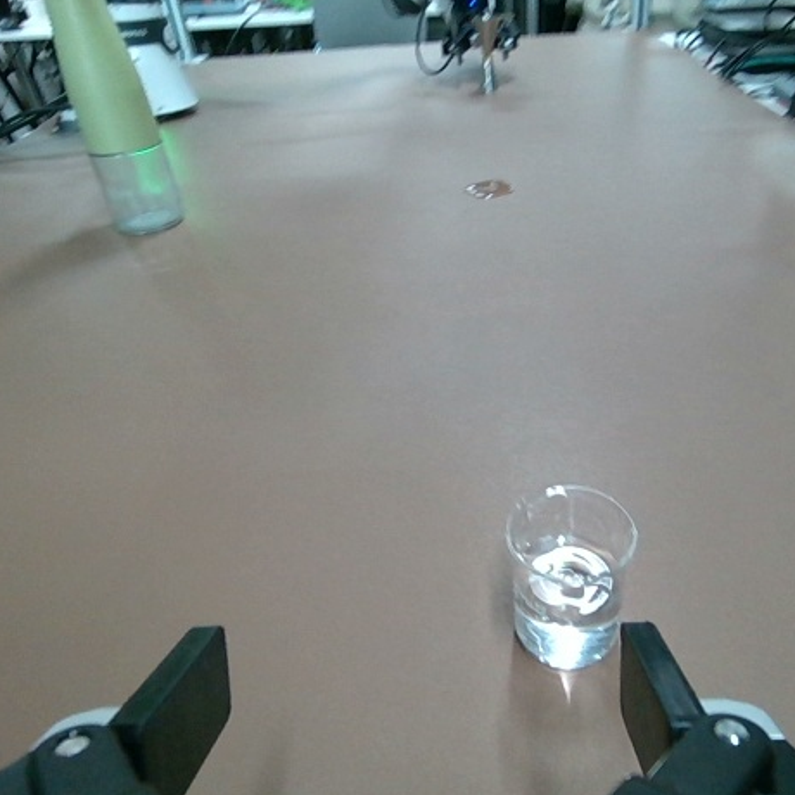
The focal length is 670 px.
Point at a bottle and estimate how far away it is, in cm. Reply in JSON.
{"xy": [104, 85], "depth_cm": 62.4}
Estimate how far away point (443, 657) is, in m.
0.28
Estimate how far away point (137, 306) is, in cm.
56.8
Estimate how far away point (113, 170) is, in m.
0.66
